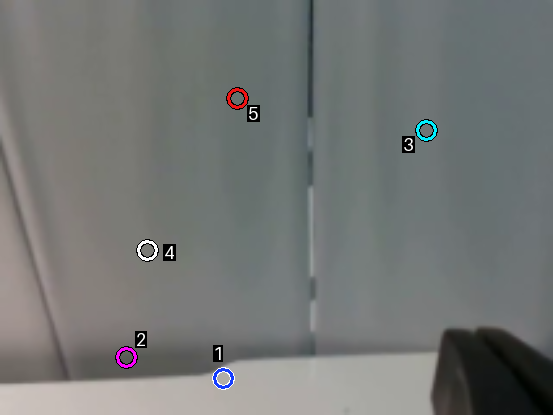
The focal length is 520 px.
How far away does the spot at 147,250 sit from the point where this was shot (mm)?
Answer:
773 millimetres.
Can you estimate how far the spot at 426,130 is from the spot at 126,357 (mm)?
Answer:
Just about 576 millimetres.
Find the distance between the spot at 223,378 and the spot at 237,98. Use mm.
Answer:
412 millimetres or so.
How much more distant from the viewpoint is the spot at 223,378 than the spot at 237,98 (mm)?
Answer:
Something like 122 millimetres.
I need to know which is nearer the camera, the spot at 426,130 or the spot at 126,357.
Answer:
I'd say the spot at 426,130.
